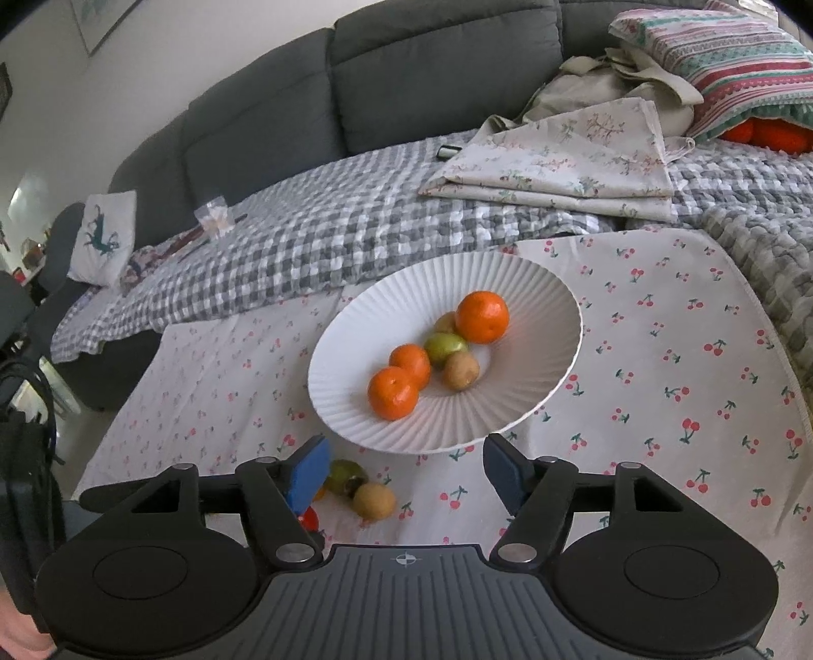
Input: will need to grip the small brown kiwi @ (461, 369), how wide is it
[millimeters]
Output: About 26 mm
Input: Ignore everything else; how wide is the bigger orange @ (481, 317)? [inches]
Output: About 1.6 in
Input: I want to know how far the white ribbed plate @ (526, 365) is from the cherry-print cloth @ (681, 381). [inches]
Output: About 4.5 in
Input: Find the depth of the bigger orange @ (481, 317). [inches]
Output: About 10.9 in
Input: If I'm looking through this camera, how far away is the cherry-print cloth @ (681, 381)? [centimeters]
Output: About 20.6 cm
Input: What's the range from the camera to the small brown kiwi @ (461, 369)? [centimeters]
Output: About 26.7 cm
